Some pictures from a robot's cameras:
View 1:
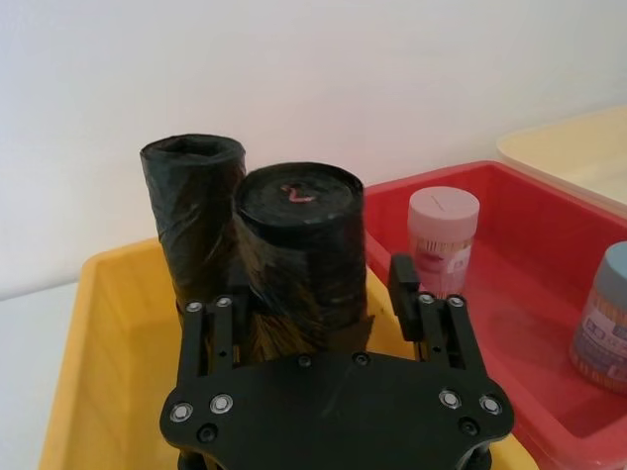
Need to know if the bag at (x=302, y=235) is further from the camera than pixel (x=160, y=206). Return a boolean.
False
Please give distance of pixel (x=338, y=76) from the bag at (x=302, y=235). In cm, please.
30
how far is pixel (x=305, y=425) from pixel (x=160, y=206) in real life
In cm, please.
12
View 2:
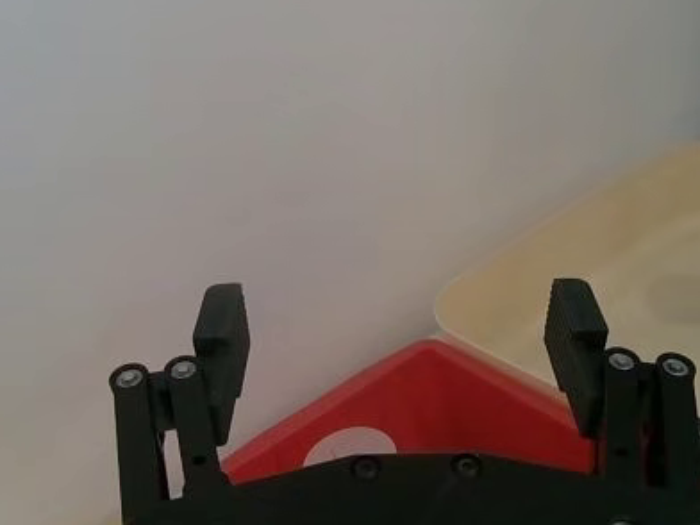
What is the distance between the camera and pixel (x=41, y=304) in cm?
40
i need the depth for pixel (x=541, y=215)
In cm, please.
61
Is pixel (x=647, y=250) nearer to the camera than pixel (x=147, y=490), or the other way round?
pixel (x=147, y=490)
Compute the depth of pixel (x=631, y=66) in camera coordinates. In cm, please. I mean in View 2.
63
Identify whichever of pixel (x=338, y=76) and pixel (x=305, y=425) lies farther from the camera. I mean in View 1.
pixel (x=338, y=76)
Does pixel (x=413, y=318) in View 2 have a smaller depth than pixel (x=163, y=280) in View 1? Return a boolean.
False
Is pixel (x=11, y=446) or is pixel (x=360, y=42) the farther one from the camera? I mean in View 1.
pixel (x=360, y=42)
